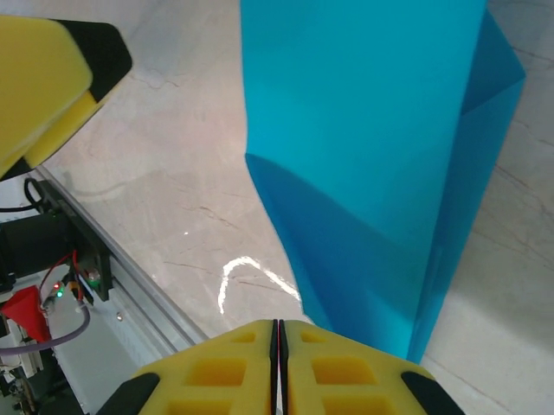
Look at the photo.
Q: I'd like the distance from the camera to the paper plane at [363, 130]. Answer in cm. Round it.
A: 11 cm
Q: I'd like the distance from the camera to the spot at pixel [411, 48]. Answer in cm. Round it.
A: 9 cm
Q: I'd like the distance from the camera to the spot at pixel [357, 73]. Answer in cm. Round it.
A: 10 cm
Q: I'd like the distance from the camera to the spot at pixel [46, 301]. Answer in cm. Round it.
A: 38 cm
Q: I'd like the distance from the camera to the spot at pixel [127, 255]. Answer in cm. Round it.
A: 30 cm
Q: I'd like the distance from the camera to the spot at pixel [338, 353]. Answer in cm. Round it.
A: 7 cm
